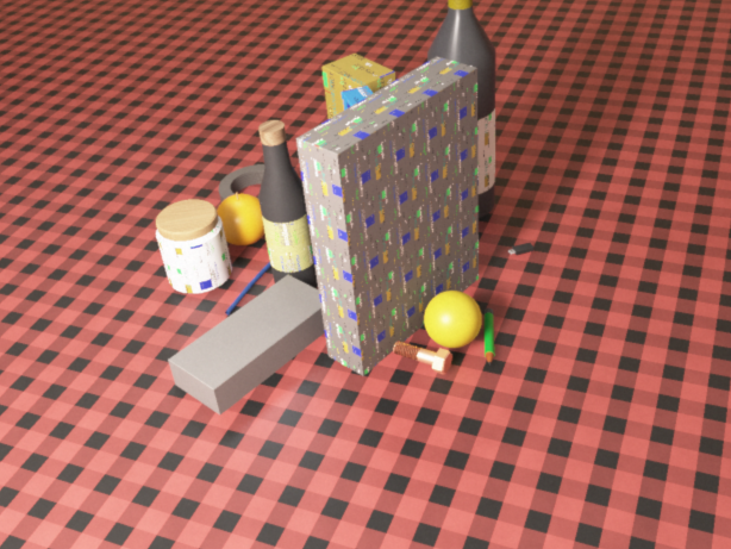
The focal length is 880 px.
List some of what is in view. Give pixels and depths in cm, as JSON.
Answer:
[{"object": "marker", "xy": [488, 335], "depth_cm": 103.3}, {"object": "box", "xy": [393, 207], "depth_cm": 93.4}, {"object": "ball", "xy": [453, 319], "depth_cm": 99.4}, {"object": "bottle", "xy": [285, 210], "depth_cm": 105.7}]

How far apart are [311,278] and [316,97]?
55.8cm

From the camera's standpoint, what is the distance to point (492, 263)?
1.159 metres

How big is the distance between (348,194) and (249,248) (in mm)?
395

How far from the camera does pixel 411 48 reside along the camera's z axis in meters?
1.719

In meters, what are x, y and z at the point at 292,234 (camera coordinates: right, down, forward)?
(-0.090, -0.050, 1.080)

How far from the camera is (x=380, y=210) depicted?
36.14 inches

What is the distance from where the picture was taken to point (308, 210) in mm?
914

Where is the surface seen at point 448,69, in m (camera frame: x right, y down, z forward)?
(0.090, -0.223, 0.957)

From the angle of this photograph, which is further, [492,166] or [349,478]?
[492,166]

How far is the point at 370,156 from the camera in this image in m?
0.873

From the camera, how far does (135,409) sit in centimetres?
100.2

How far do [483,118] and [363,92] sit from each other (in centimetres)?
16.5

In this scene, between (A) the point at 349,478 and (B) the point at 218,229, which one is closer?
(A) the point at 349,478

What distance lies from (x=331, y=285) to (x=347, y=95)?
33.2 centimetres

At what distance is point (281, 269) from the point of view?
111.6 cm

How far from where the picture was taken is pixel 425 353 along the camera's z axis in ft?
3.300
